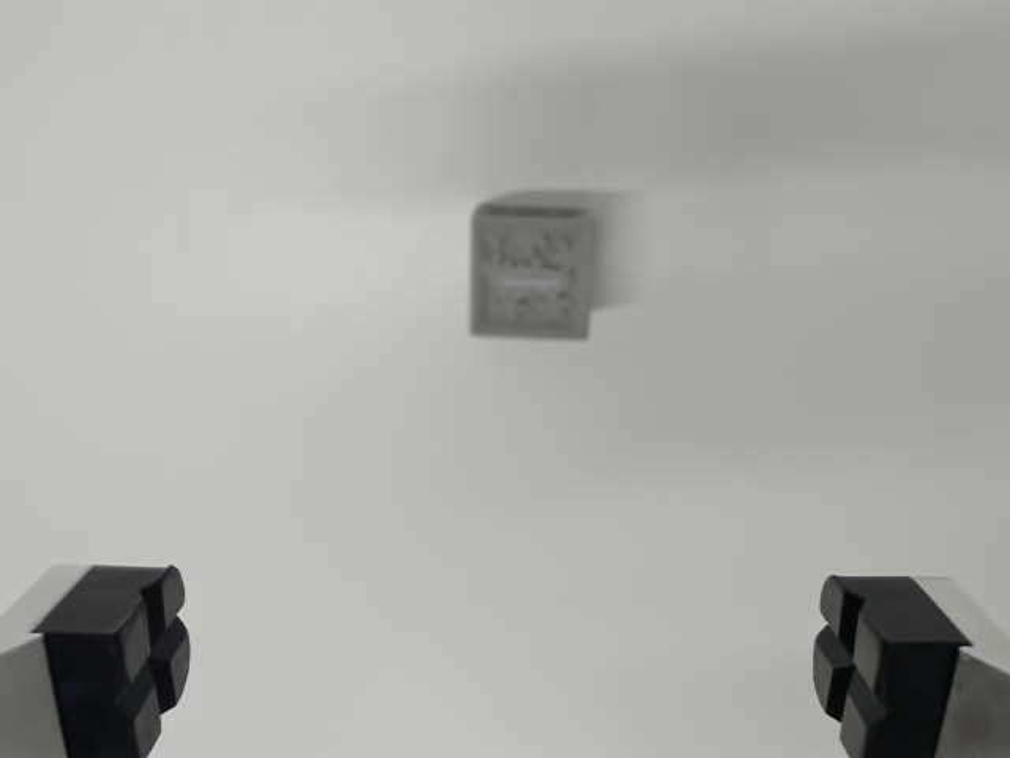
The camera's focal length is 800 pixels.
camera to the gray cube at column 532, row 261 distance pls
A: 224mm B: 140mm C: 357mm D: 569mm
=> C
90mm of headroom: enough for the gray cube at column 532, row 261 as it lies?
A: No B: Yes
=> B
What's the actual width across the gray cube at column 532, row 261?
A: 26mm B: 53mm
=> B
